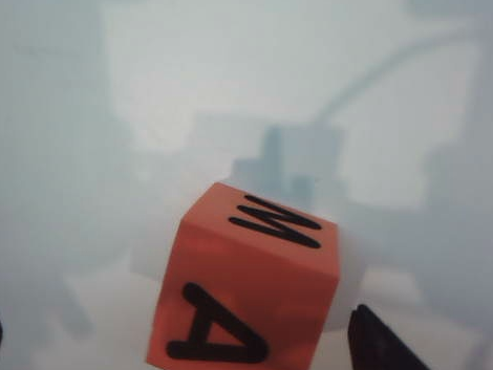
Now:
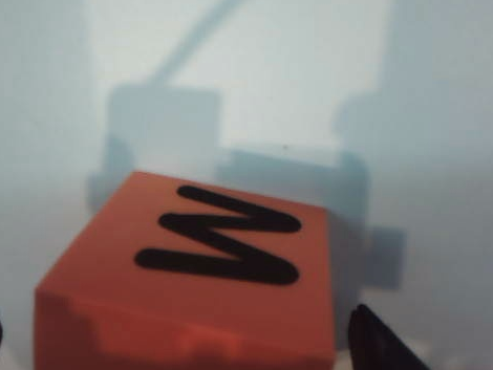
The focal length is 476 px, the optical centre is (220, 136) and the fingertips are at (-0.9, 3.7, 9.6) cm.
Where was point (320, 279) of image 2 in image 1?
[331, 249]
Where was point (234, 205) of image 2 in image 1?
[277, 208]
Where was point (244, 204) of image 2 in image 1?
[286, 211]
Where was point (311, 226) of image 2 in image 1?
[327, 229]
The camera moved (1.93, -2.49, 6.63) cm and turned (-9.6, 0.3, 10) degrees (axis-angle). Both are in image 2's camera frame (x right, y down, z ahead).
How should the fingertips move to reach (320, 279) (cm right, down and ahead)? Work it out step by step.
In image 1: (331, 249)
Lens distortion: small
Corrected for the turn = (331, 249) rotated by (9.6, -0.3, -10) degrees = (337, 147)
Parallax in y = 147 − 279 = -132 px
Pixels from centre = 147 − 136 = 11 px
Depth = (focal length × move down − pixels from centre × move ahead) / parallax = (476 × (-2.49) − 11 × 6.63) / (-132) = (-1185.24 − 72.93) / (-132) = -1258.17 / (-132) = 9.5 cm
Right of the camera = (x − centre x) × depth / focal length = (320 − 220) × 9.5 / 476 = 2.0 cm
Down from the camera = (y − centre y) × depth / focal length = (279 − 136) × 9.5 / 476 = 2.9 cm
From the fingertips = (right, down, depth) − fingertips = (2.0, 2.9, 9.5) − (-0.9, 3.7, 9.6) = (2.9, -0.8, -0.1) cm
If I closed now, would that point be between the fingertips? maybe
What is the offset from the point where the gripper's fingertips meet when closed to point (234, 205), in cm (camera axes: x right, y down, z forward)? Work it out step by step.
In image 1: (277, 208)
Lens distortion: small
Corrected for the turn = (277, 208) rotated by (9.6, -0.3, -10) degrees = (279, 117)
Parallax in y = 117 − 205 = -88 px
Pixels from centre = 117 − 136 = -19 px
Depth = (focal length × move down − pixels from centre × move ahead) / parallax = (476 × (-2.49) − (-19) × 6.63) / (-88) = (-1185.24 − (-125.97)) / (-88) = -1059.27 / (-88) = 12.0 cm
Right of the camera = (x − centre x) × depth / focal length = (234 − 220) × 12.0 / 476 = 0.4 cm
Down from the camera = (y − centre y) × depth / focal length = (205 − 136) × 12.0 / 476 = 1.7 cm
From the fingertips = (right, down, depth) − fingertips = (0.4, 1.7, 12.0) − (-0.9, 3.7, 9.6) = (1.3, -2.0, 2.4) cm
If I closed now, would that point be between the fingertips? no
